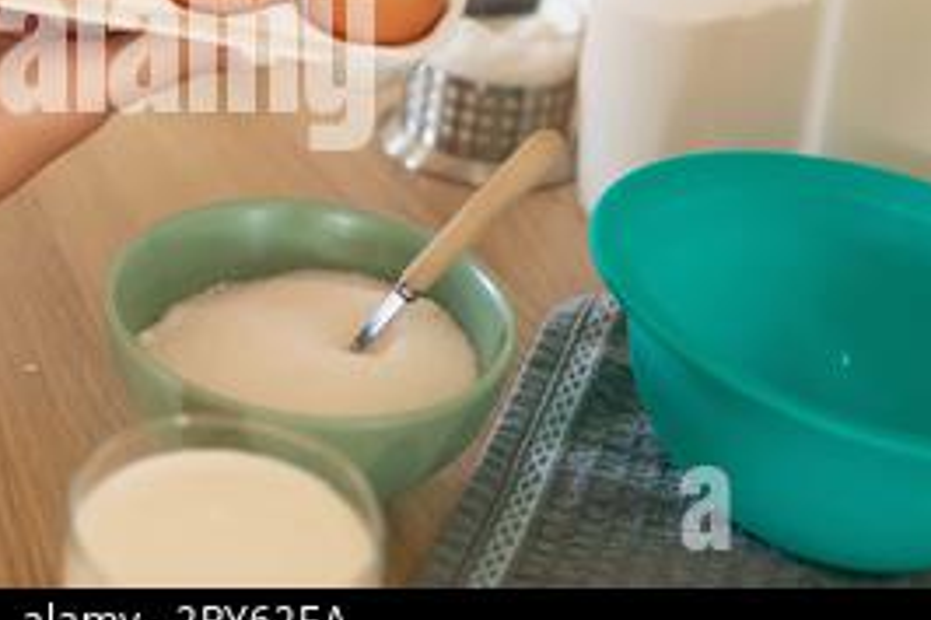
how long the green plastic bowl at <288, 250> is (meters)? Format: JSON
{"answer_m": 0.133}

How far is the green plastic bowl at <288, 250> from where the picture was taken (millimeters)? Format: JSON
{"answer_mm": 796}

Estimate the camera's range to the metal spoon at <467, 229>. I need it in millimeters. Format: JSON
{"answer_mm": 754}

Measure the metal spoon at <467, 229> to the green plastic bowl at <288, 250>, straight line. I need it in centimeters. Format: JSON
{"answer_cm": 7.0}

